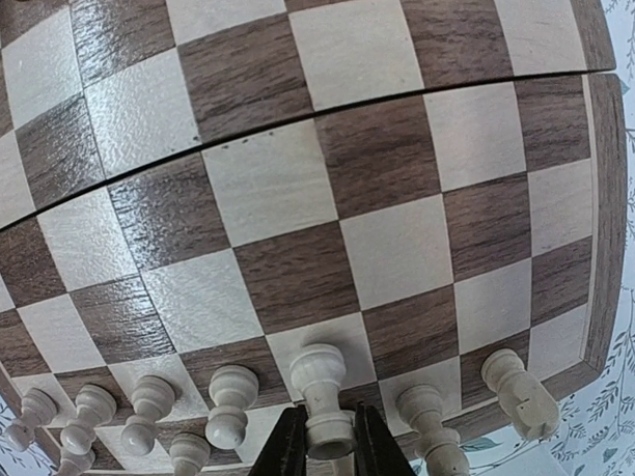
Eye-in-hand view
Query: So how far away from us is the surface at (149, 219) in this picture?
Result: Roughly 9.2 centimetres.
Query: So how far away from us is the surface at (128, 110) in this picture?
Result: Roughly 8.3 centimetres.
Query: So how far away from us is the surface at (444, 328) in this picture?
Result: Roughly 11.0 centimetres.
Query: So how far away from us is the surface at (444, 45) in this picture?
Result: Roughly 8.4 centimetres.
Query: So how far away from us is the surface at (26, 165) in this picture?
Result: Roughly 8.4 centimetres.
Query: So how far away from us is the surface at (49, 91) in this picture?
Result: Roughly 7.9 centimetres.
